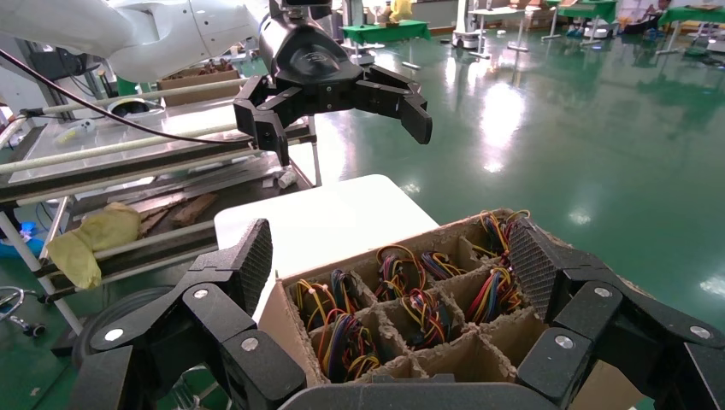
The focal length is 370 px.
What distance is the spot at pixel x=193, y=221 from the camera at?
1665 millimeters.
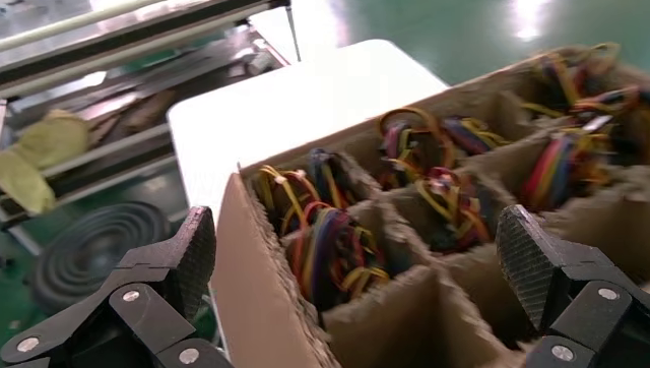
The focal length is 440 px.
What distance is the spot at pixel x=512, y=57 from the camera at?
2196 millimeters.
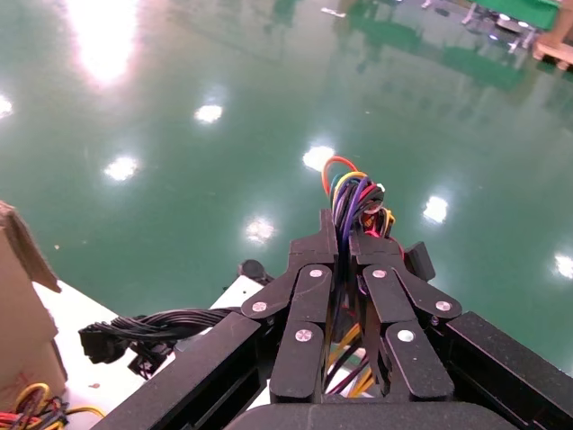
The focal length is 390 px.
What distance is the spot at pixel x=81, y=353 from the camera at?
497 millimeters.
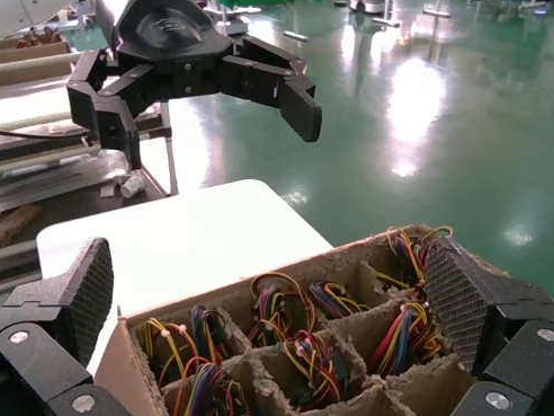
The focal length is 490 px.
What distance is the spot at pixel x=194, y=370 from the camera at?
442 millimeters.
